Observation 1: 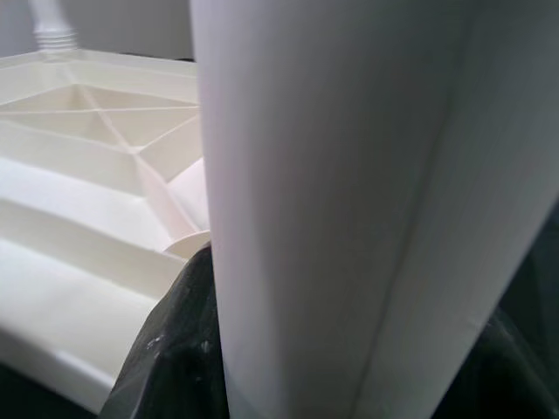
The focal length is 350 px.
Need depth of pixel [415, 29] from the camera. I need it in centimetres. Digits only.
3.5
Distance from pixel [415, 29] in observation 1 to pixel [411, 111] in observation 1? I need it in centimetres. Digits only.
0.8
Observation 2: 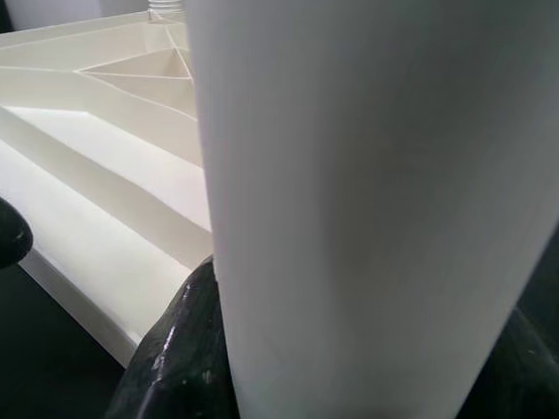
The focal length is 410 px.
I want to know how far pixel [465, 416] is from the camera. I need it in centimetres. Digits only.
5.9
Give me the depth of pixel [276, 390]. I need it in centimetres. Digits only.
5.7
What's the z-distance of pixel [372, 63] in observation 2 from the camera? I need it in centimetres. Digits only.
4.0
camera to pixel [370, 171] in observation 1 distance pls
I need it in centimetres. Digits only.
4.2
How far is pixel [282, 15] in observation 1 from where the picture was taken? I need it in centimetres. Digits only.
3.7
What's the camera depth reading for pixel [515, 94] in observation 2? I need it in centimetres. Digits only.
4.1
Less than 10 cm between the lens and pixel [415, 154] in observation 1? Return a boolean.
true
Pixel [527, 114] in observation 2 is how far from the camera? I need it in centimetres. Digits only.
4.3
